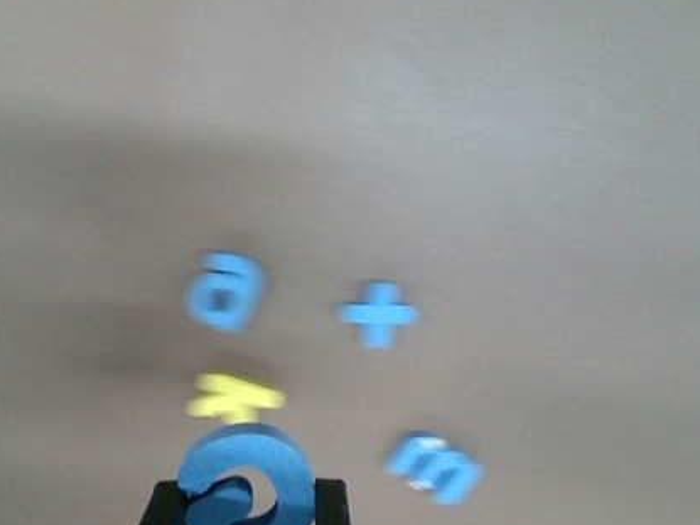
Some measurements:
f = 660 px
1. I'd like the distance from the camera to the round blue letter at column 250, row 493.
5.9 inches
2. What distance is the spot at pixel column 0, row 297 from the camera at?
10.9 inches
3. From this vantage point, how far off is the spot at pixel column 611, row 4?
11.1 inches
4. Quick sanity check: the spot at pixel column 22, row 446 more than 28 inches out from the camera?
No
5. Straight-line distance, the spot at pixel column 22, row 446 to the round blue letter at column 250, row 493?
7.7 inches
